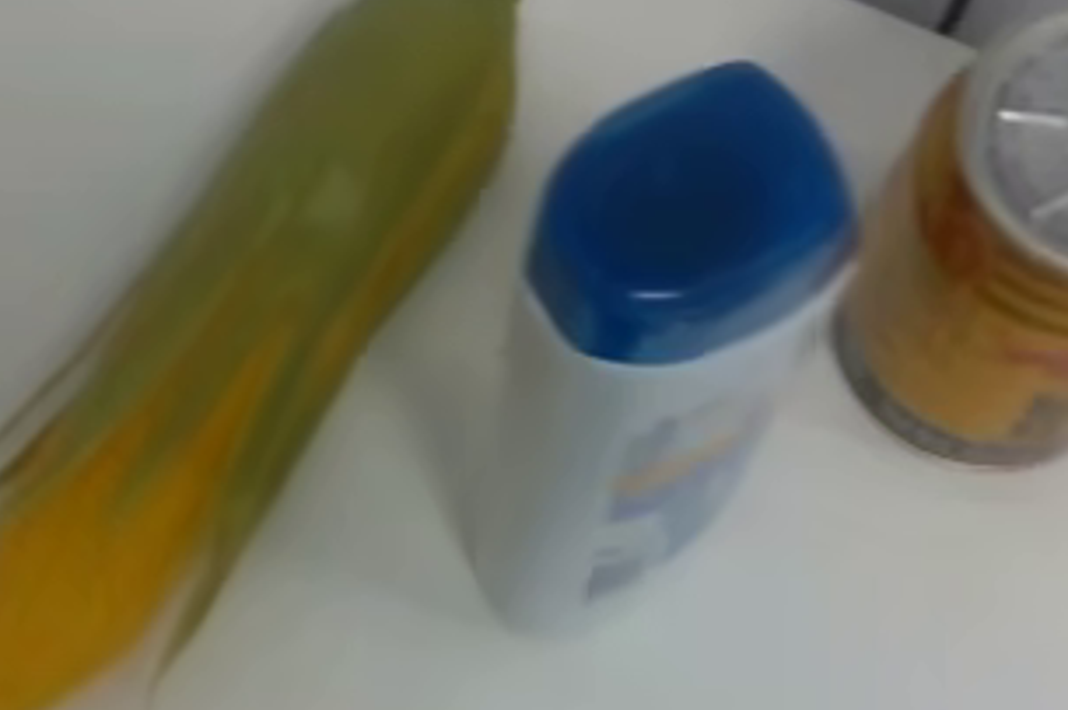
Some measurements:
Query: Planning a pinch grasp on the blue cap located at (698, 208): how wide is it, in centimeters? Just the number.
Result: 4.5
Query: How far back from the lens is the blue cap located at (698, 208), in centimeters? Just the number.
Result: 28.9
